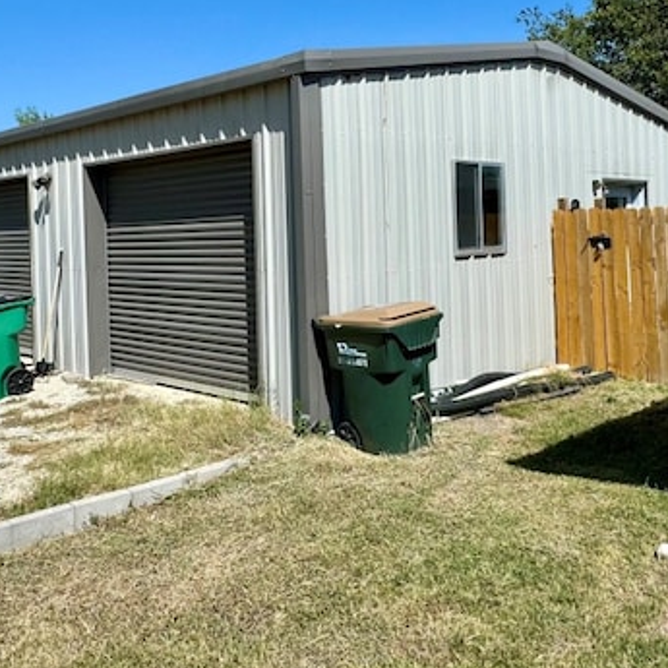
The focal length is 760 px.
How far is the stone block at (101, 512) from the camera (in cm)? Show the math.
Endpoints: (72, 519), (130, 502)
True size ≈ 37.1 cm
Size in pixels = √((130 − 72)² + (519 − 502)²) = 60 px
Distance = focal length × true size ÷ size in pixels = 760 × 37.1 ÷ 60 = 469.9 cm
